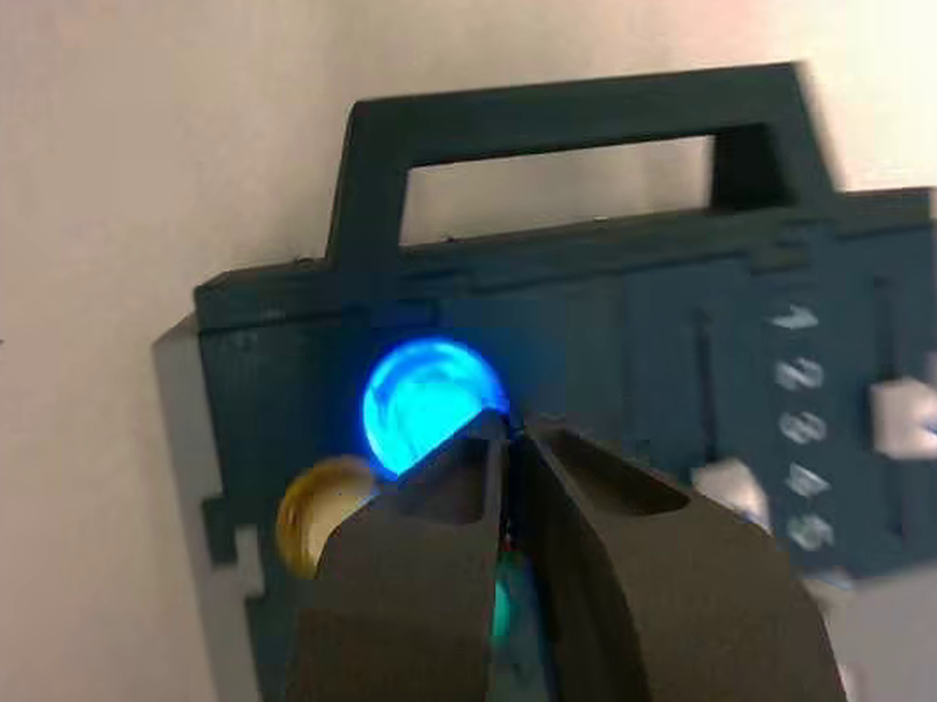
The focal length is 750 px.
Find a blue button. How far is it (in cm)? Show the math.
Position in the image: (429, 401)
Opposite edges: (363, 432), (484, 359)
Size in pixels = √((484 − 363)² + (432 − 359)²) = 141 px
Real size ≈ 3.3 cm
Distance from the camera = focal length × real size ÷ size in pixels = 750 × 3.3 ÷ 141 = 17.6 cm
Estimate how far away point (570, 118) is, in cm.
17.8
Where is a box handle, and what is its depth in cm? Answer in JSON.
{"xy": [563, 114], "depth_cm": 17.8}
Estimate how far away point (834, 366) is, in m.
0.201
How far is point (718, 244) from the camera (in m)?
0.189
